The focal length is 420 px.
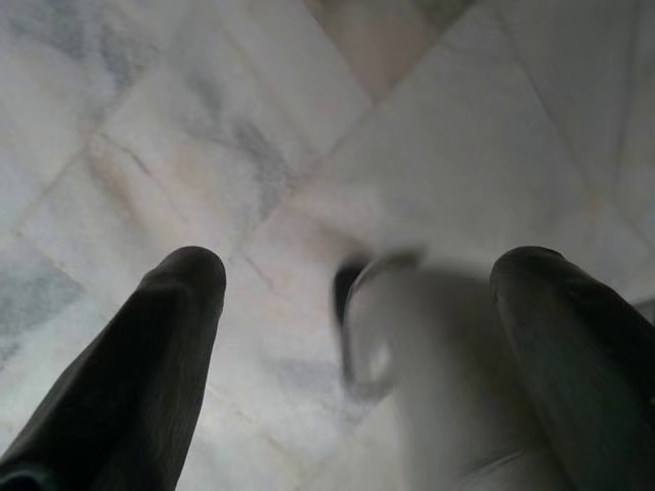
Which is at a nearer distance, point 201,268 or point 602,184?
point 201,268

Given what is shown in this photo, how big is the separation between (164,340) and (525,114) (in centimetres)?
63.8

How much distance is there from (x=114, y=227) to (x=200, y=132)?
18.4cm

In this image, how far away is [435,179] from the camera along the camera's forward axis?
1.950 feet

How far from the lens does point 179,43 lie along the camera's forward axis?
1.893 ft

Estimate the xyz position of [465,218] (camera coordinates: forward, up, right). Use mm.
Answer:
(599, 39, 192)

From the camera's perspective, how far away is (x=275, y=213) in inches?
23.43

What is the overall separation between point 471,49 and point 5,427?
2.843 feet

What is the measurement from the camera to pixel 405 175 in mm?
594

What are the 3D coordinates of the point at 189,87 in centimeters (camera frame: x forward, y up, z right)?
(58.1, 22.1, -19.9)

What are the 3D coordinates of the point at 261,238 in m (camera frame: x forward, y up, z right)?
(0.597, 0.009, -0.101)

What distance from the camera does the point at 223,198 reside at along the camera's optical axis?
0.59m

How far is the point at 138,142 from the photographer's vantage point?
585mm

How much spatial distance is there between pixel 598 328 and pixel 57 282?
688mm

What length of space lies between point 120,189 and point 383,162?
376 mm

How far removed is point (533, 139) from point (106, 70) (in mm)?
610

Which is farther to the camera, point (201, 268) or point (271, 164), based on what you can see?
point (271, 164)

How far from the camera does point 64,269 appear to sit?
1.952 ft

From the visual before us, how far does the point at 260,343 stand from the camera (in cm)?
61.0

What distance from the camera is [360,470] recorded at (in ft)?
2.05
